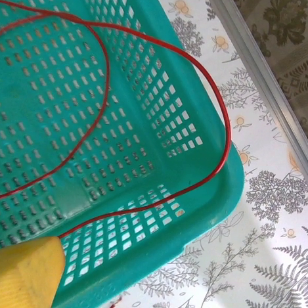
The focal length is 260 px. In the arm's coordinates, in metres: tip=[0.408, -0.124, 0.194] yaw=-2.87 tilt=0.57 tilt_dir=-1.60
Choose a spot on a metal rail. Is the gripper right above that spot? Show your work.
Metal rail: pixel (285, 124)
Going straight down, the gripper lands at: (165, 213)
Error right in the image ≈ 0.183 m
Error up in the image ≈ 0.098 m
Image right, in the arm's axes = (cos(yaw), sin(yaw)) = (cos(-2.87), sin(-2.87)) = (-0.963, -0.268)
Image up, in the arm's axes = (-sin(yaw), cos(yaw)) = (0.268, -0.963)
Move = error right × image right + error up × image up = 0.183 × (-0.963, -0.268) + 0.098 × (0.268, -0.963) = (-0.150, -0.143) m
Target = tip + move = (0.408, -0.124) + (-0.150, -0.143) = (0.258, -0.267) m
Length of the move = √((-0.150)² + (-0.143)²) = 0.207 m
Lined up (within 0.02 m)? 0.207 ≥ 0.02, so no
